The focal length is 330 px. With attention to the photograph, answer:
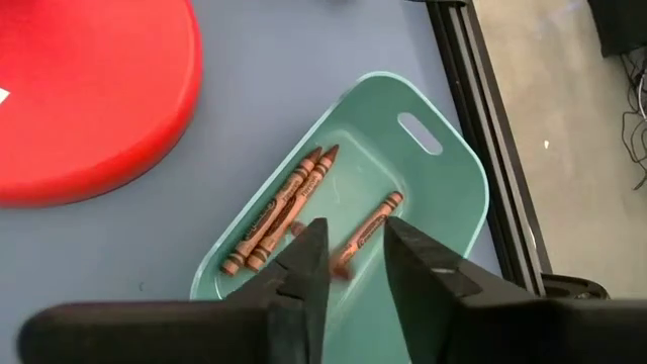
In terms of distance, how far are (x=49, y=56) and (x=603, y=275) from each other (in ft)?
7.569

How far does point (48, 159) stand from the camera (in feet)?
0.433

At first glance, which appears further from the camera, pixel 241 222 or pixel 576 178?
pixel 576 178

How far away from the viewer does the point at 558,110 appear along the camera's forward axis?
5.694ft

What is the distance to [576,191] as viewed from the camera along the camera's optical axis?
1.715 meters

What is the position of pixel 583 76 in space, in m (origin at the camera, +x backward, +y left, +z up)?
(-1.881, -1.496, 0.600)

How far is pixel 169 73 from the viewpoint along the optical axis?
15.5 cm

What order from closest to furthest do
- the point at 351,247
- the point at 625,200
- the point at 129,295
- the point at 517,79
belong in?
1. the point at 129,295
2. the point at 351,247
3. the point at 517,79
4. the point at 625,200

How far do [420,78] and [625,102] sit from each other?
2556 mm

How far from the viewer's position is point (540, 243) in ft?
5.042

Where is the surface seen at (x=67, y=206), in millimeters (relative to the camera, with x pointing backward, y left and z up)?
(-154, 121, -12)

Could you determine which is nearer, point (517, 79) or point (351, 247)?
point (351, 247)

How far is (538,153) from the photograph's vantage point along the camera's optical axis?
5.304 feet

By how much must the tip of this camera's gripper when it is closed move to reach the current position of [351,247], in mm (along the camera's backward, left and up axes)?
(-93, -6, -22)

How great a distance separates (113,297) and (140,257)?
0.070 feet

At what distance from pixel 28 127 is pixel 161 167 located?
5.5 centimetres

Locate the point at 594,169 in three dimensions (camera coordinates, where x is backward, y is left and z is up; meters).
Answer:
(-1.813, -1.503, 0.062)

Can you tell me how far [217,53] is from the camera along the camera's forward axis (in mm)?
193

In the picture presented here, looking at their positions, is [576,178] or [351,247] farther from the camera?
[576,178]

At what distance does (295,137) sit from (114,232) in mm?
110

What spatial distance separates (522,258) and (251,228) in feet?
0.686

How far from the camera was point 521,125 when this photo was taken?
62.34 inches

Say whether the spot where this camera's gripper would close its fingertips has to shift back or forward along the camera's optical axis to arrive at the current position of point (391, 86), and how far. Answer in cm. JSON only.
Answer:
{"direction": "forward", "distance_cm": 6.3}

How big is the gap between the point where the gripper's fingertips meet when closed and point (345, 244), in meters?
0.101

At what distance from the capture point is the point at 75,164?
0.444 ft

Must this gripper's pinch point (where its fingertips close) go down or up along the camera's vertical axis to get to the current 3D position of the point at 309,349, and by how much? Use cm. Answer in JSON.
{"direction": "down", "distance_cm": 1.7}

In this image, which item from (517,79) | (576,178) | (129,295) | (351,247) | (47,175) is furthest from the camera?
(576,178)
